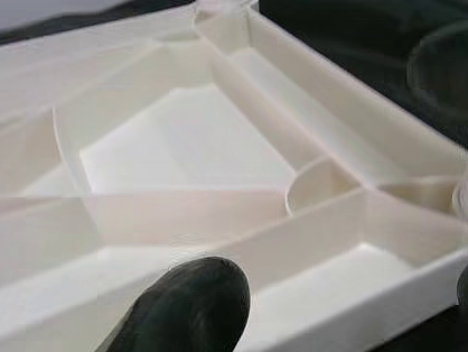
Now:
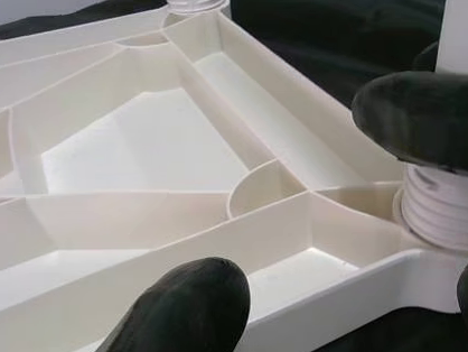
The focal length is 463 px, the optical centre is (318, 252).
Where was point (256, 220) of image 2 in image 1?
[314, 216]
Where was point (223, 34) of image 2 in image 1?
[253, 30]
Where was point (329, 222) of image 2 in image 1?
[385, 218]
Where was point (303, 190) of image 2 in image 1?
[358, 185]
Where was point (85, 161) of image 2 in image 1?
[125, 159]
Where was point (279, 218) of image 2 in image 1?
[335, 214]
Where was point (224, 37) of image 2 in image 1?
[254, 33]
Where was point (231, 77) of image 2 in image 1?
[263, 73]
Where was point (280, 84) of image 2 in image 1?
[317, 80]
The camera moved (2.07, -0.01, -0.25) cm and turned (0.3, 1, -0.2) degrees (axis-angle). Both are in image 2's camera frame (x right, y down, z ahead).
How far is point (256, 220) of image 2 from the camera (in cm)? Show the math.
In image 1: (314, 216)
Lens distortion: small
Without the rotation = (314, 216) rotated by (-0.3, -1, 0.2) degrees = (306, 218)
Disparity in x = 306 − 256 = 50 px
Pixels from centre = 306 − 318 = -12 px
Depth = (focal length × move right − pixels from centre × move ahead) ÷ disparity = (463 × 2.07 − (-12) × (-0.25)) ÷ 50 = (958.41 − 3) ÷ 50 = 955.41 ÷ 50 = 19.1 cm
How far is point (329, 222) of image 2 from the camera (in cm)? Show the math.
In image 1: (385, 218)
Lens distortion: small
Without the rotation = (385, 218) rotated by (-0.3, -1, 0.2) degrees = (377, 221)
Disparity in x = 377 − 329 = 48 px
Pixels from centre = 377 − 318 = 59 px
Depth = (focal length × move right − pixels from centre × move ahead) ÷ disparity = (463 × 2.07 − 59 × (-0.25)) ÷ 48 = (958.41 − (-14.75)) ÷ 48 = 973.16 ÷ 48 = 20.3 cm
